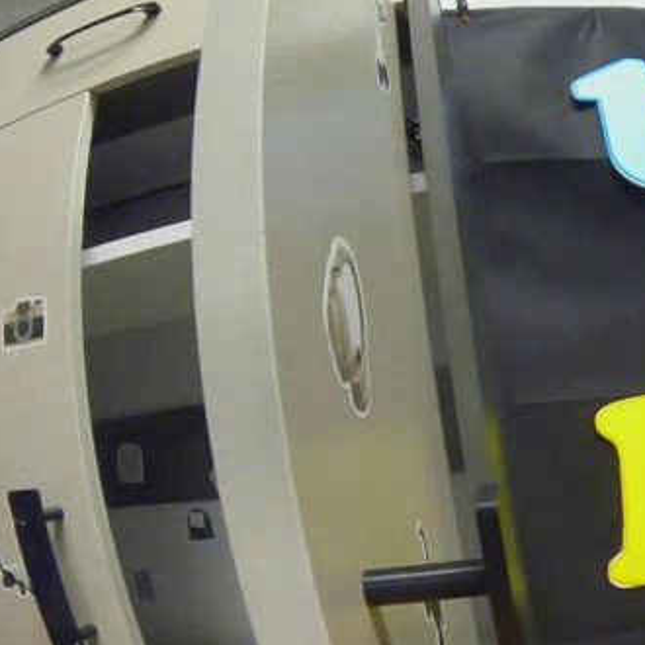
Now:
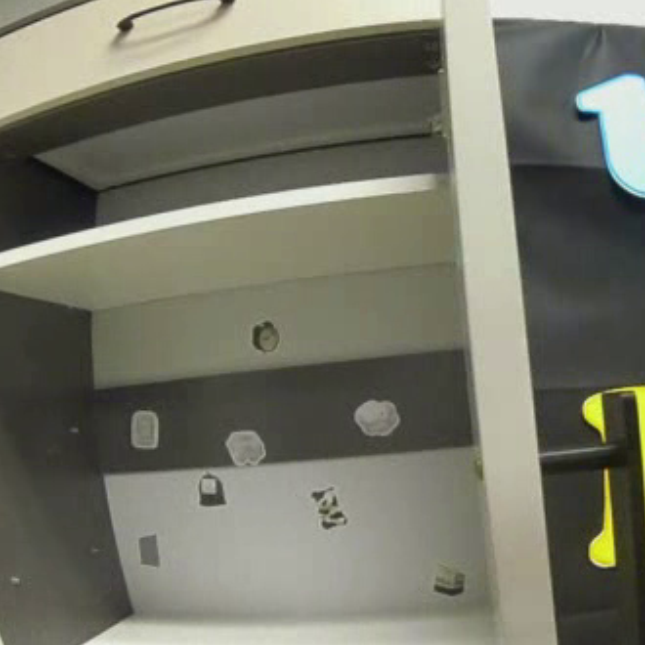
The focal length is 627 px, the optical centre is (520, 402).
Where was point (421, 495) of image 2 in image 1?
hidden
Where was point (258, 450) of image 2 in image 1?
hidden
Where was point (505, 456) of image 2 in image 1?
[273, 598]
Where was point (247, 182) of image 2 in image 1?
hidden
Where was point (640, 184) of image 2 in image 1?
out of view
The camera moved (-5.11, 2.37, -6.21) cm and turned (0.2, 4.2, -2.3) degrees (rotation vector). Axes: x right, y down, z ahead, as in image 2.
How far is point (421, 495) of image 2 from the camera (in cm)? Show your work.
In image 1: hidden, so can't triangulate
Depth ≈ 69.6 cm
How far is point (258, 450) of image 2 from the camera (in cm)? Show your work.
In image 1: hidden, so can't triangulate
Depth ≈ 66.4 cm
